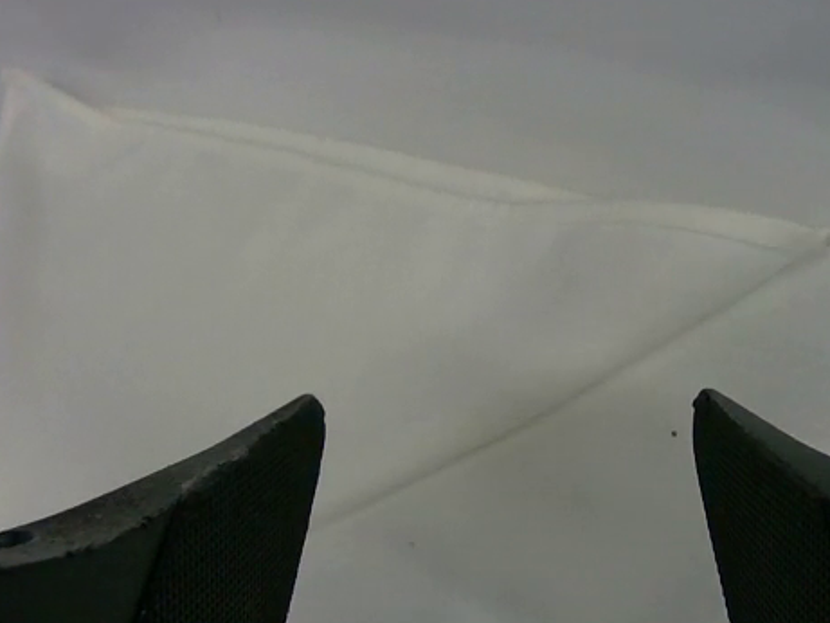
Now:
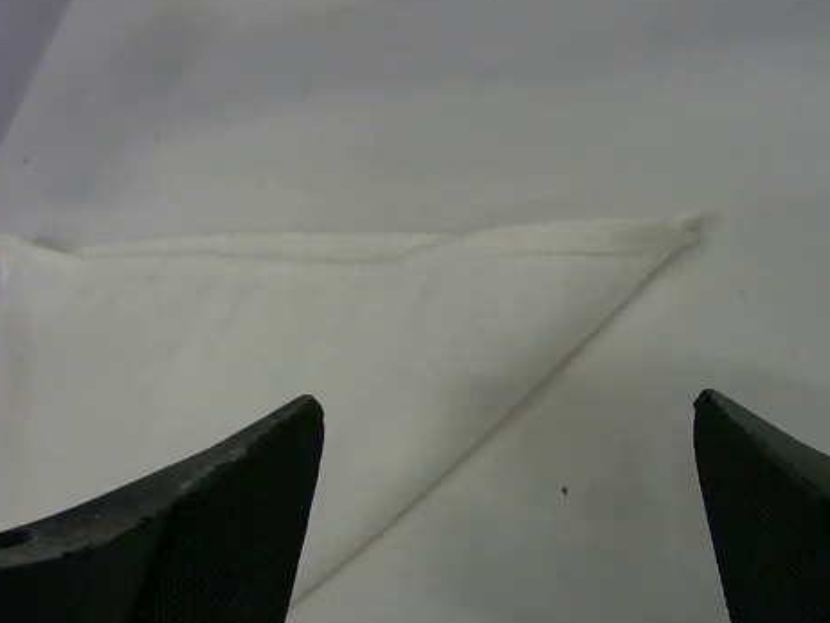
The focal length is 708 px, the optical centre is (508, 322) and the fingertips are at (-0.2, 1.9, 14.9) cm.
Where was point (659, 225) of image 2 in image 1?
[809, 234]
